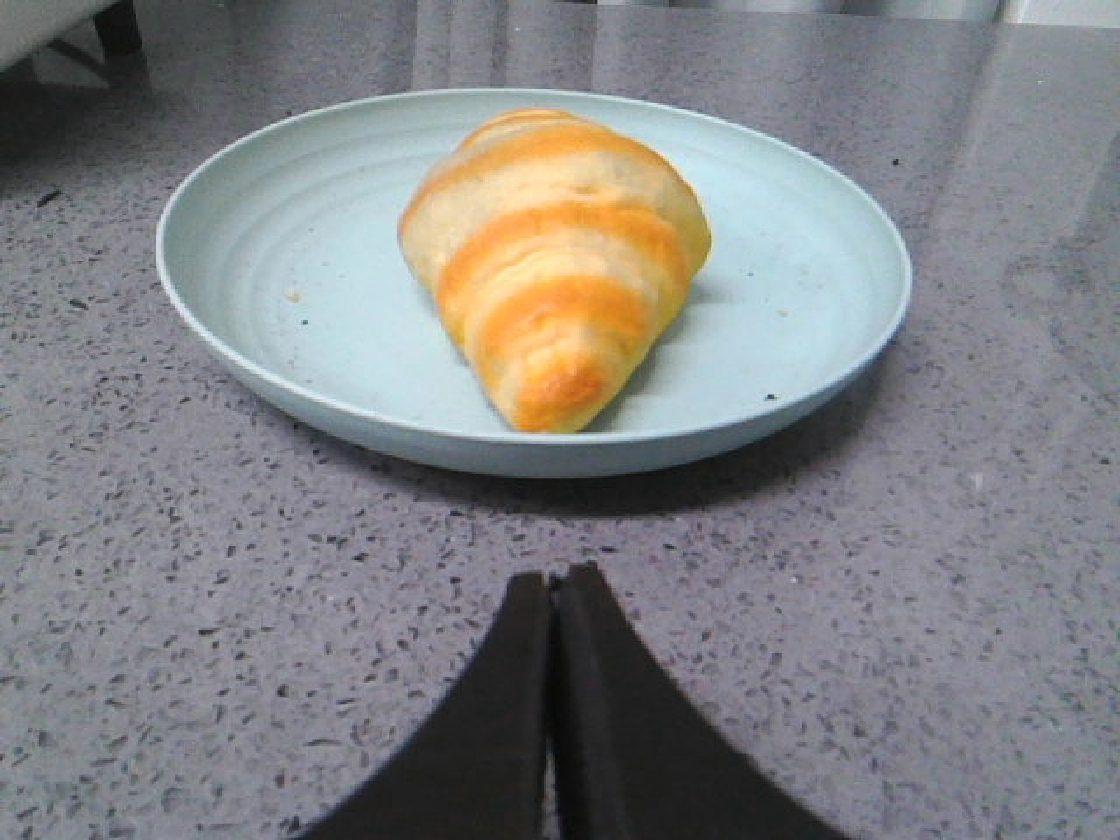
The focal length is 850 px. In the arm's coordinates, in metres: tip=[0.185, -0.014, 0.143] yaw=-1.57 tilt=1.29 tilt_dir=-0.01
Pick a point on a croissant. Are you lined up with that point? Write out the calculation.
Croissant: pixel (557, 263)
Spot straight below the gripper: (570, 789)
Error right in the image ≈ 0.000 m
Error up in the image ≈ 0.107 m
Image right, in the arm's axes = (cos(yaw), sin(yaw)) = (cos(-1.57), sin(-1.57)) = (0.001, -1.000)
Image up, in the arm's axes = (-sin(yaw), cos(yaw)) = (1.000, 0.001)
Move = error right × image right + error up × image up = 0.000 × (0.001, -1.000) + 0.107 × (1.000, 0.001) = (0.107, 0.000) m
New position = tip + move = (0.185, -0.014) + (0.107, 0.000) = (0.292, -0.014) m
Length of the move = √(0.107² + 0.000²) = 0.107 m
Lined up (within 0.02 m)? 0.107 ≥ 0.02, so no
